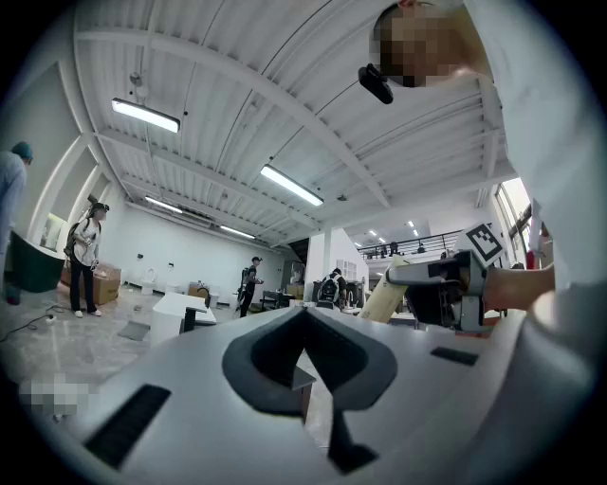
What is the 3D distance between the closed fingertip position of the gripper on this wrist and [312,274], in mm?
3942

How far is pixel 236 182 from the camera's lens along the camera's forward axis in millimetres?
2552

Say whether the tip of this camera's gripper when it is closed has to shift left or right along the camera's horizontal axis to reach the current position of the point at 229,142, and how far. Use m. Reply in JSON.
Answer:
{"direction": "left", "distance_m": 1.098}

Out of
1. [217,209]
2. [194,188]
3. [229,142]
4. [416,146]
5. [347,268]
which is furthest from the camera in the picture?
[347,268]

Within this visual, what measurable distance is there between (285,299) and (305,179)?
2871mm

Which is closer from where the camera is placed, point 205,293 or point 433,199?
point 433,199

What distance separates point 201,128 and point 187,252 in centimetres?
366.7

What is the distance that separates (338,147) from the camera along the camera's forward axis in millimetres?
1542

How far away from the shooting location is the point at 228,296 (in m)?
4.290

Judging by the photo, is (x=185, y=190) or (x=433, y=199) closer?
(x=433, y=199)

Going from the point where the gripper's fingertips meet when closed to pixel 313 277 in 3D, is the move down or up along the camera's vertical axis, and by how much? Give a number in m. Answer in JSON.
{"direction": "down", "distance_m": 0.981}

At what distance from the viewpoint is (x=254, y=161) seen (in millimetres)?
2077

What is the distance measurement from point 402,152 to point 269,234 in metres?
4.228

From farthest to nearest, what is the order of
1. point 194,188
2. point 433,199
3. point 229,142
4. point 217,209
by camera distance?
1. point 217,209
2. point 194,188
3. point 433,199
4. point 229,142

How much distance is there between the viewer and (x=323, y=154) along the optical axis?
187.5cm

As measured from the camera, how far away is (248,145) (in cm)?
177.6

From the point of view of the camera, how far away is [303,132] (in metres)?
1.557

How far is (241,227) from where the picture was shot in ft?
14.462

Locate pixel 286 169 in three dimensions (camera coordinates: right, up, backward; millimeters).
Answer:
(-283, 1175, -2205)

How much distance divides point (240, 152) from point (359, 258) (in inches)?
203.62

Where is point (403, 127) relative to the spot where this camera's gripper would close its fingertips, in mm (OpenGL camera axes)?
(1190, 1419, -1140)

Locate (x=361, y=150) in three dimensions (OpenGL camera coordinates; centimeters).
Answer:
(79.5, 124.8, -170.9)

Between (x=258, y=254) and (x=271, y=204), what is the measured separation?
2.580 m

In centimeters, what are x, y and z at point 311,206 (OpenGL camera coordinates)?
(17.3, 77.7, -327.2)

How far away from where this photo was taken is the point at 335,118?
1.347 meters

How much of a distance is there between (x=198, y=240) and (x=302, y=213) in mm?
3382

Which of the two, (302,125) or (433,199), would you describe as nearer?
(302,125)
